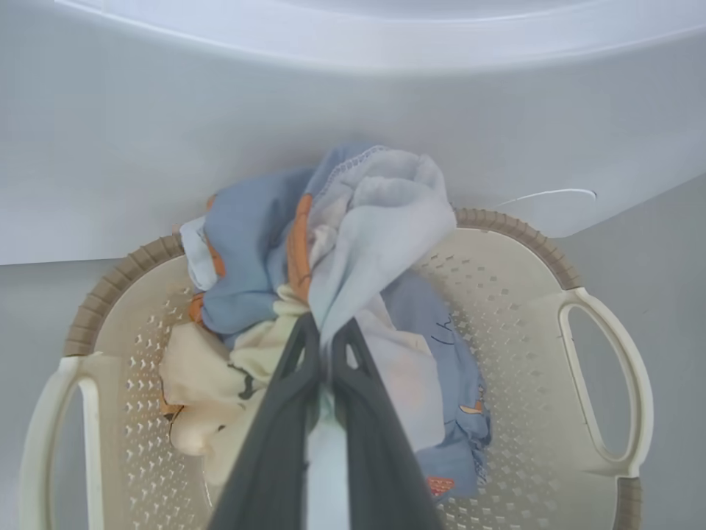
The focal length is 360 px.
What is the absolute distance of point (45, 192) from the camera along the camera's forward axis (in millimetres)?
162

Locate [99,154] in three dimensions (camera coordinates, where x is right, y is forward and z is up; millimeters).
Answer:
(-104, 143, 45)

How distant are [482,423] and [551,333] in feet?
0.259

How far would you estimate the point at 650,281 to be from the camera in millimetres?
416

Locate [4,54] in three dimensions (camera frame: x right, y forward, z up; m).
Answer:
(-0.098, 0.092, 0.059)

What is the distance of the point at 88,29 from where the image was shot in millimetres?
92

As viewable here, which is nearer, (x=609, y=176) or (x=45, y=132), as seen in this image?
(x=45, y=132)

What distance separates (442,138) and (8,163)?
0.188 meters

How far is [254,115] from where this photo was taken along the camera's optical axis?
0.449ft

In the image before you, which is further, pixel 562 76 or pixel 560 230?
pixel 560 230

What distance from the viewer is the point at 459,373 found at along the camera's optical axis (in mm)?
250

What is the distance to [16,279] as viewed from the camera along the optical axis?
26.0 centimetres

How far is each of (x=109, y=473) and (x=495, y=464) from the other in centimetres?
25.2

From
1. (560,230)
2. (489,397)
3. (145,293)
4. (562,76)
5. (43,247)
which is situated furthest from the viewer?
(560,230)

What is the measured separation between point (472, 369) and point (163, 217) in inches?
8.91

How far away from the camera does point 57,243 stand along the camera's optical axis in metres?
0.221

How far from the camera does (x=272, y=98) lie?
0.129 m
